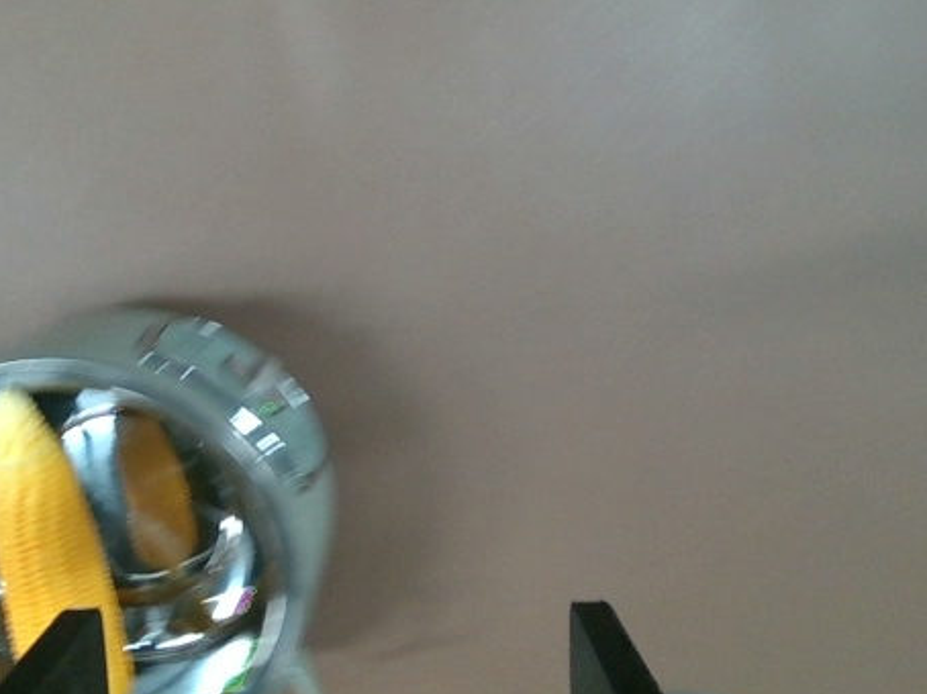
Operator: How far does the pot at column 290, row 448 sit to either side of the jaws in millimetres? No need to be exact. Format: JSON Count right as positive.
Robot: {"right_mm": -40}
Operator: Report the distance the pot at column 290, row 448 lies ahead of the fingertips along the gripper's heading. Give it in millimetres. No need to be exact. Format: JSON
Robot: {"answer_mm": 251}
